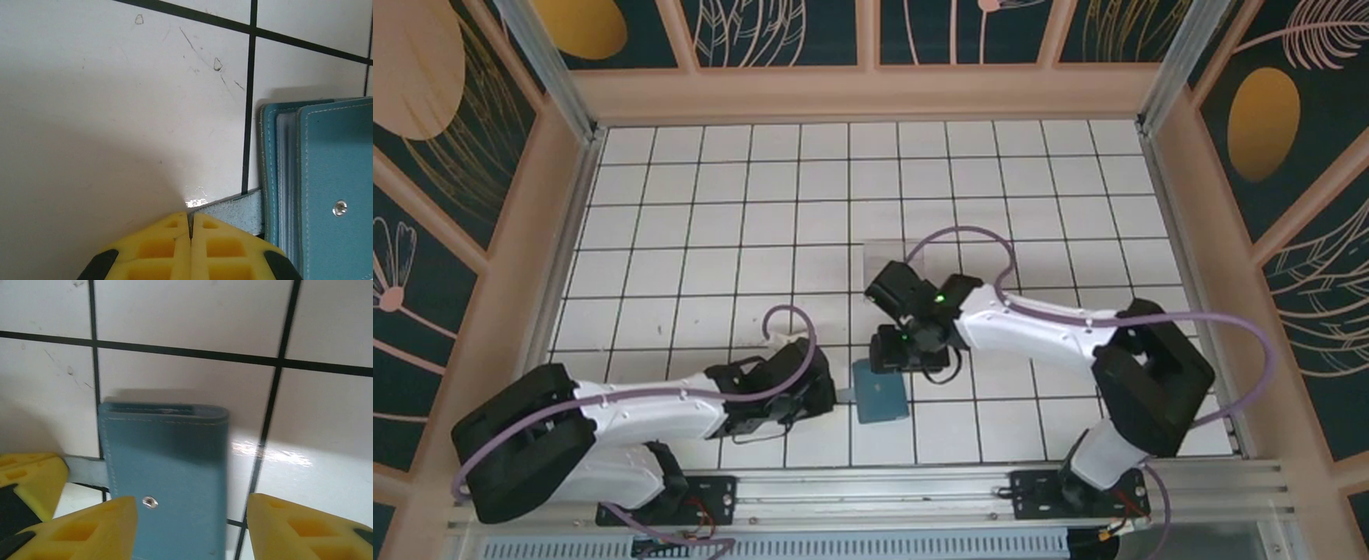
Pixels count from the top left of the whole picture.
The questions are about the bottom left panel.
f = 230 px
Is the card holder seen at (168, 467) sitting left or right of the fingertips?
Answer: Left, no doubt.
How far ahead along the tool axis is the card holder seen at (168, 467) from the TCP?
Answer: Still 3 centimetres.
